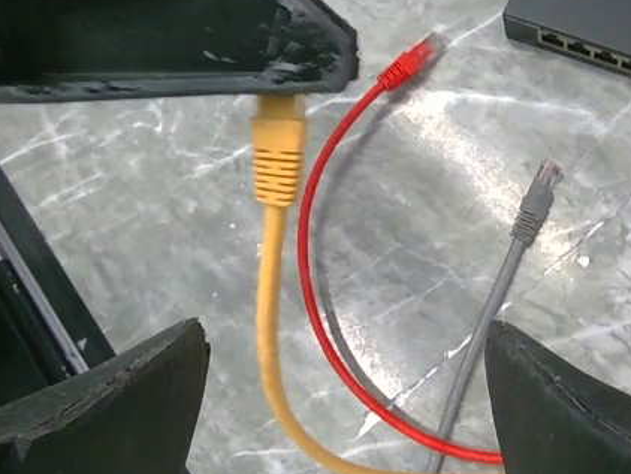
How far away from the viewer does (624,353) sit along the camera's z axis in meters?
0.276

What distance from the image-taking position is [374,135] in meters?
0.350

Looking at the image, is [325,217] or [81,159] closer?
[325,217]

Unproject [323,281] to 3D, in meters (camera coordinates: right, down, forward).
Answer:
(0.005, 0.027, 0.346)

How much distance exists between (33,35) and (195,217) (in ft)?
0.849

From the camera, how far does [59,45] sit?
13.5cm

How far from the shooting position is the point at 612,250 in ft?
0.940

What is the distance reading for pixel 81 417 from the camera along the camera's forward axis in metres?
0.088

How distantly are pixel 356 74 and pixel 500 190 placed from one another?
19.7 cm

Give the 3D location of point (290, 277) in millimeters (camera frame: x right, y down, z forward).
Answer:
(-14, 24, 355)

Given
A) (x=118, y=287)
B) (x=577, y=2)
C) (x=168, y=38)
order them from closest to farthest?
(x=168, y=38)
(x=577, y=2)
(x=118, y=287)

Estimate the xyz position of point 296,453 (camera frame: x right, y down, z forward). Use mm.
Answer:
(-10, 124, 334)

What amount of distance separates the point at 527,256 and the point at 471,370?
0.067 metres

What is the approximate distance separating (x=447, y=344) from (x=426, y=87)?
0.487 ft

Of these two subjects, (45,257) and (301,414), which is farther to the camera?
(45,257)

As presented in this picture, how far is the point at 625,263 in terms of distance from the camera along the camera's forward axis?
0.928 feet

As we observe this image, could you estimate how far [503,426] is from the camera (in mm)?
128

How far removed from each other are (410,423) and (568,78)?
205 mm

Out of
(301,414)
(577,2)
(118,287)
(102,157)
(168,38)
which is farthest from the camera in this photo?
(102,157)

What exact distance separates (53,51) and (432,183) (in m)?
0.232

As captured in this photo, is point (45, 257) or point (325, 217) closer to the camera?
point (325, 217)

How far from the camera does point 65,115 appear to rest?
0.451 meters

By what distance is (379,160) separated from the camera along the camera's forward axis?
34.6 centimetres
